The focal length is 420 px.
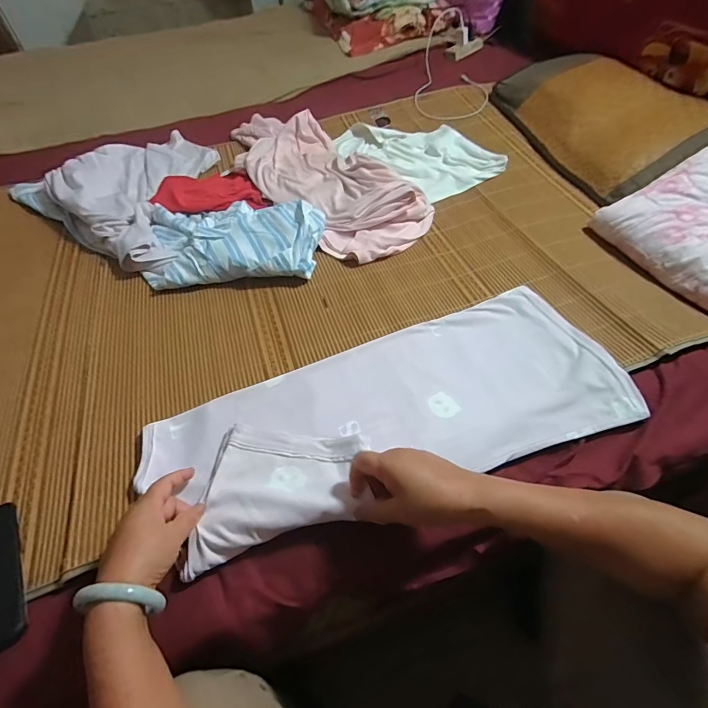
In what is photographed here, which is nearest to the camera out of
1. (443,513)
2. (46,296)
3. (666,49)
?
(443,513)

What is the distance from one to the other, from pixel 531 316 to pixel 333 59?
1.291 meters

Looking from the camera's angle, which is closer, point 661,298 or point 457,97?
point 661,298

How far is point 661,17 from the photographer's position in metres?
1.016

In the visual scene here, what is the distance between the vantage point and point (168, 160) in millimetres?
1039

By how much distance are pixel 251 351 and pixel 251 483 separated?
23.7 centimetres

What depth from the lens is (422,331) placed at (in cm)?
65.7

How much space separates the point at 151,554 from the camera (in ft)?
1.294

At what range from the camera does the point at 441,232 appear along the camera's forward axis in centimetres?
84.0

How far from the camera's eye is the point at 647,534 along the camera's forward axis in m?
0.358

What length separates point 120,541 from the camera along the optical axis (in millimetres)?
391

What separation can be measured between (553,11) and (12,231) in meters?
1.592

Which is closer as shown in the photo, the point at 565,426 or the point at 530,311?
the point at 565,426

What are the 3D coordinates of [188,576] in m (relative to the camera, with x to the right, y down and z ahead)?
(-0.177, 0.238, 0.445)

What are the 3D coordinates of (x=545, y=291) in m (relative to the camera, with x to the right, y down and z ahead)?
(0.321, -0.105, 0.698)

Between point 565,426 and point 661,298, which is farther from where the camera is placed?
point 661,298

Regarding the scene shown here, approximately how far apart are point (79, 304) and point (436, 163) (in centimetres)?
80.3

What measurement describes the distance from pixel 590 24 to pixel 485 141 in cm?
49.0

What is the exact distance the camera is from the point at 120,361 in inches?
26.06

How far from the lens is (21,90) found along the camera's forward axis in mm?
1497

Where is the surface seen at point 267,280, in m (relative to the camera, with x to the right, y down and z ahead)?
(-0.157, -0.134, 0.758)

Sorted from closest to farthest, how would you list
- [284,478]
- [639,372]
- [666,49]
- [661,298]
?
[284,478]
[639,372]
[661,298]
[666,49]

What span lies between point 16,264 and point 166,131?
527 mm
